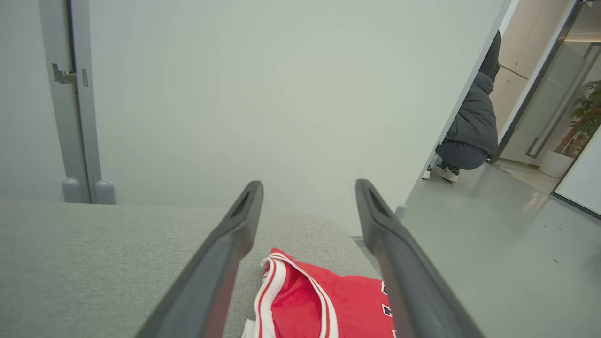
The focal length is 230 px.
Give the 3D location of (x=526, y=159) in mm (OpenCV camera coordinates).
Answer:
(3443, -120, 3354)

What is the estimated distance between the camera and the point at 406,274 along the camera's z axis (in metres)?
0.07

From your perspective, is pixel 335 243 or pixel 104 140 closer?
pixel 335 243

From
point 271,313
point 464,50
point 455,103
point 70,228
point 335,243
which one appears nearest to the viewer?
point 271,313

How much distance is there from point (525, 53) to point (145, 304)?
396.6 centimetres

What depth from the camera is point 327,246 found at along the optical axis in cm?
38.6

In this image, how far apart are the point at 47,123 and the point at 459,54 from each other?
108.6 cm

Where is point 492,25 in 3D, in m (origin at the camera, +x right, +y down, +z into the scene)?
(0.580, -0.426, 0.659)

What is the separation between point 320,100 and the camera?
0.64 metres

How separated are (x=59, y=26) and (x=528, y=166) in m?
5.06

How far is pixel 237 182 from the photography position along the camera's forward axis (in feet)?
2.24

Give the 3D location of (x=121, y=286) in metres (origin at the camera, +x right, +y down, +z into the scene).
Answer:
(-0.179, 0.121, 0.229)

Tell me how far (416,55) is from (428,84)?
0.350 ft

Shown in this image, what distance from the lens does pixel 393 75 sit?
2.163 ft

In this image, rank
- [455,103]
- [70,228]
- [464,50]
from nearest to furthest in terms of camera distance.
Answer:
[70,228], [464,50], [455,103]

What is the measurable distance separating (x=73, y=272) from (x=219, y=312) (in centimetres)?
27.5

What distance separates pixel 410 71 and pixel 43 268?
828 mm

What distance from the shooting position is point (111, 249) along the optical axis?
26.6cm

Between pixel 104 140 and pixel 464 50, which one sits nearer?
pixel 104 140

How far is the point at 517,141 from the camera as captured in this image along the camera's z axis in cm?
319.5

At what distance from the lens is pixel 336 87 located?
0.63 metres

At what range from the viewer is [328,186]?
78.4 cm
